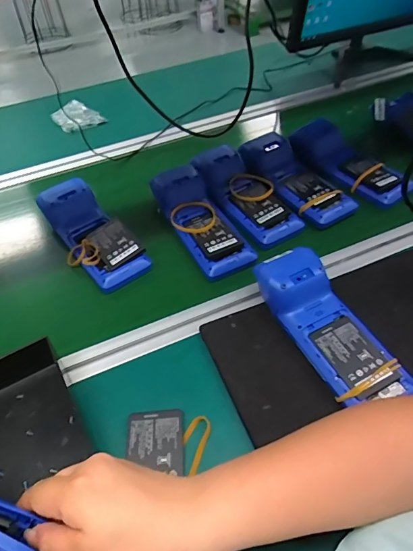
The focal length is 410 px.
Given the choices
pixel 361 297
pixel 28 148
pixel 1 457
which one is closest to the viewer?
pixel 1 457

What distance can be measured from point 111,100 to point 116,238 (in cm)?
38.3

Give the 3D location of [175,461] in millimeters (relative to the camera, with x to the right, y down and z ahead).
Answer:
(-31, 187, 414)

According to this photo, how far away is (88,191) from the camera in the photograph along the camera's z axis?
65.6 centimetres

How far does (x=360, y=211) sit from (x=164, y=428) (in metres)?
0.497

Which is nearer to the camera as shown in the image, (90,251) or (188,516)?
(188,516)

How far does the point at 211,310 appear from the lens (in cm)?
54.4

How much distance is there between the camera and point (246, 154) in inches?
28.92

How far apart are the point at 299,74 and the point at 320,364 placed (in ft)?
2.459

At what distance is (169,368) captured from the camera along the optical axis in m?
0.490

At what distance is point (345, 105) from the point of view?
84.3 cm

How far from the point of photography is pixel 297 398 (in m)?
0.440

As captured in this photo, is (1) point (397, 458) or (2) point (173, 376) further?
(2) point (173, 376)

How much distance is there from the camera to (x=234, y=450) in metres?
0.424

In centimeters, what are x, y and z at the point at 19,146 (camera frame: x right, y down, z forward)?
(-41.1, -28.2, 90.5)

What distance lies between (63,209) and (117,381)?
288 mm

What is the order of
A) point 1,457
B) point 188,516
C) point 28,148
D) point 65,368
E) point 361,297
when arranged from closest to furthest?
1. point 188,516
2. point 1,457
3. point 65,368
4. point 361,297
5. point 28,148

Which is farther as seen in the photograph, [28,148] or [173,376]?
[28,148]

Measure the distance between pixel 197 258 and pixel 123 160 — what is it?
0.970 feet

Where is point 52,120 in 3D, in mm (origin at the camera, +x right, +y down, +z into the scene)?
(-324, -326, 868)

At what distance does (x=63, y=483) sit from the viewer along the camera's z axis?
289mm

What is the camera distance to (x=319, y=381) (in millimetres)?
453

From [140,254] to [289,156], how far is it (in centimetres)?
32.0
